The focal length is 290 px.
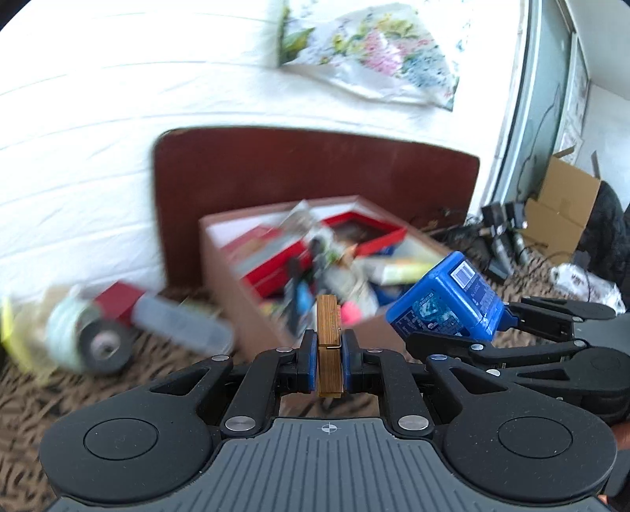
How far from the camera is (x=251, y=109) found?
0.388m

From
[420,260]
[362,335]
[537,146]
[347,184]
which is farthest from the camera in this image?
[537,146]

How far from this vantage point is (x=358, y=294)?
1.248 ft

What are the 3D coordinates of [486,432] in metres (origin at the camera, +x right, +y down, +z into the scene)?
(0.036, 0.037, 0.052)

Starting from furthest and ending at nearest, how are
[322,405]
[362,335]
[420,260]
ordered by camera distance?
[420,260]
[322,405]
[362,335]

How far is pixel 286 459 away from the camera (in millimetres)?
50

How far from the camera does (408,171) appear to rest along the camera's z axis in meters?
0.626

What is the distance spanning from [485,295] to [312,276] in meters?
0.225

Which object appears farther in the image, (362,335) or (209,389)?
(362,335)

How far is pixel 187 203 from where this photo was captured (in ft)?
1.270

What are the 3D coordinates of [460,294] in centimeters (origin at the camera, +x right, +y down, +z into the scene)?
(7.8, 1.5, 15.8)

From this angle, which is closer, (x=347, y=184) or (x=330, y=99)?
(x=330, y=99)

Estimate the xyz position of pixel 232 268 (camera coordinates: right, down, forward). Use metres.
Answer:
(-0.102, 0.001, 0.308)

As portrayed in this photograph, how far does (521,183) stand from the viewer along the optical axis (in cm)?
120.8

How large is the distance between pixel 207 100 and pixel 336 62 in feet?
0.659

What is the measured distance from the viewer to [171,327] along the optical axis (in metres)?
0.341

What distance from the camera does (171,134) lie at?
1.065ft

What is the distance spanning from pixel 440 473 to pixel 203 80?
45.1 centimetres

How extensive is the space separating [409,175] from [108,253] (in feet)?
2.035

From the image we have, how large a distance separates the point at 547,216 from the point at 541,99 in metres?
0.627

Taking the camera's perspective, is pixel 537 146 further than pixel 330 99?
Yes

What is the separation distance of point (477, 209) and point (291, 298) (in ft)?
3.153

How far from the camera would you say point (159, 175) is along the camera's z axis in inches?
13.49
